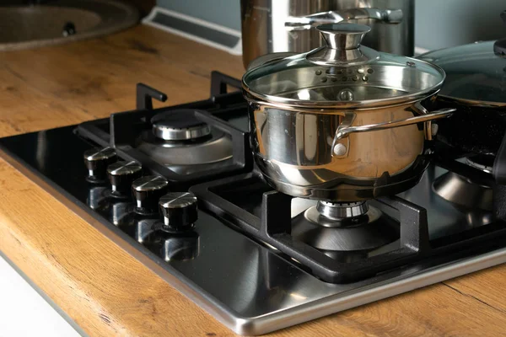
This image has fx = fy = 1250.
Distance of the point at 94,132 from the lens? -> 145.0 cm
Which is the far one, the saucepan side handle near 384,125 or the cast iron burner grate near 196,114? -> The cast iron burner grate
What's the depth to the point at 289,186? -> 109.3 cm
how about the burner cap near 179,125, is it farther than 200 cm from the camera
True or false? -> False
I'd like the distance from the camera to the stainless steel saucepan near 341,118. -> 104.6 cm
